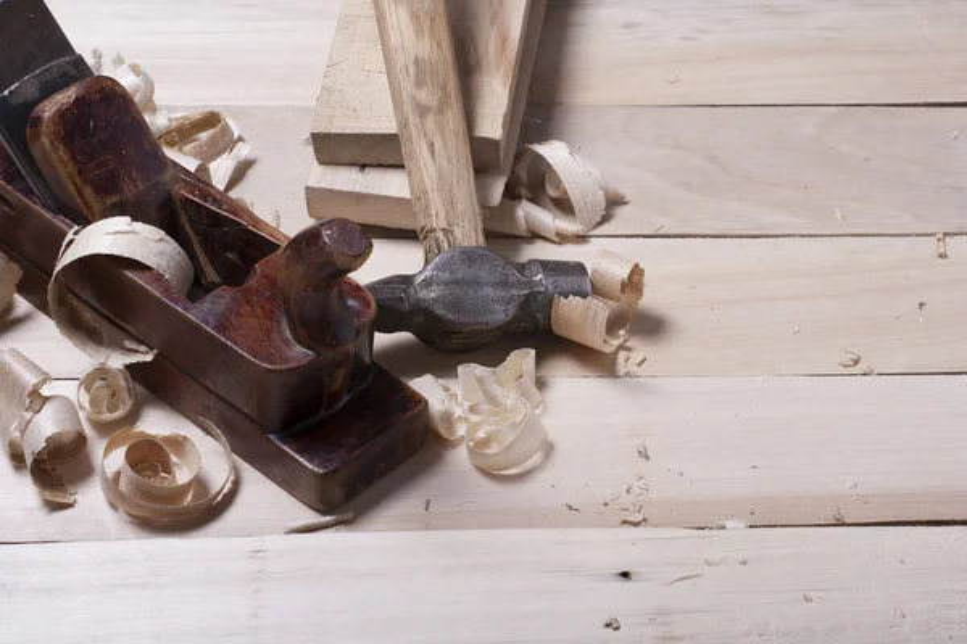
Along whichever side is longest, how long is the dark metal hammer head located at (476, 298)?
(A) 9 centimeters
(B) 2 centimeters
(C) 4 centimeters
A
I'm wondering whether the wood chip located at (115, 247) is less wide than 13 centimeters.
(A) Yes
(B) No
A
